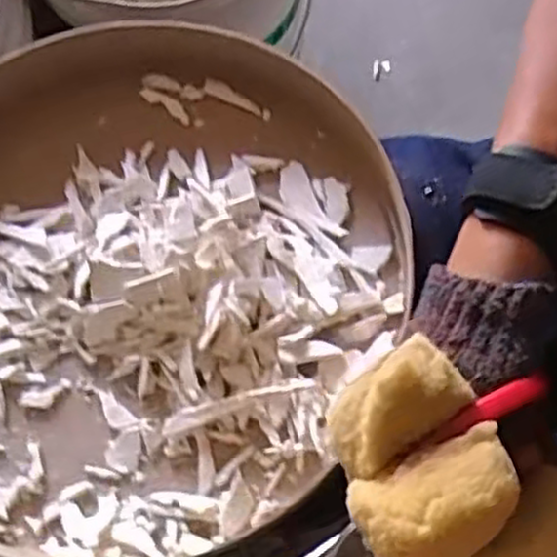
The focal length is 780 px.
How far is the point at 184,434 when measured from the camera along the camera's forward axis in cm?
41.7

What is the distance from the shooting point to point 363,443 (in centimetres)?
27.7

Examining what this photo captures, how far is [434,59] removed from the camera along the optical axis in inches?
41.72

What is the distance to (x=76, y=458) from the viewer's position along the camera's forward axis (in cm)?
42.7

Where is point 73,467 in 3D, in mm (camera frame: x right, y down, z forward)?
(-109, 102, 425)

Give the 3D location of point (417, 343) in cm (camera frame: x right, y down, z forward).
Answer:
(5.2, 2.4, 28.4)

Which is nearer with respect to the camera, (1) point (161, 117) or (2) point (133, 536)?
(2) point (133, 536)

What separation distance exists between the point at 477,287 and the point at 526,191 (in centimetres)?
4.3

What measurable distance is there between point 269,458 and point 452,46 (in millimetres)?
812

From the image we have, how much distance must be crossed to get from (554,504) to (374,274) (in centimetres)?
17.1

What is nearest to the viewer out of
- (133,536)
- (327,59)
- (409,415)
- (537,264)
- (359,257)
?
(409,415)

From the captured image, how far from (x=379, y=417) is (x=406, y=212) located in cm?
20.0

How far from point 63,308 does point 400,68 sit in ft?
2.400

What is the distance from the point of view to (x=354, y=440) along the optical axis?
28.4 cm

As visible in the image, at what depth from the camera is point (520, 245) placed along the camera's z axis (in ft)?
1.017

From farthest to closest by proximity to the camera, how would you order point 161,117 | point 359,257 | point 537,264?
point 161,117, point 359,257, point 537,264

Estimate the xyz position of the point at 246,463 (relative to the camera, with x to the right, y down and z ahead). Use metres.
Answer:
(-0.017, 0.099, 0.411)

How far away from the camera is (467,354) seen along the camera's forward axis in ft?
0.981

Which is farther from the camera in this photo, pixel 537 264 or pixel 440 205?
pixel 440 205

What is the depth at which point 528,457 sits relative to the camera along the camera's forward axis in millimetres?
323

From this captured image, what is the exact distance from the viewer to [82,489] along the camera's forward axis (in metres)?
0.416

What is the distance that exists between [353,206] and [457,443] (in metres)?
0.209

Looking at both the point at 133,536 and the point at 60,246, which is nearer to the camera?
the point at 133,536
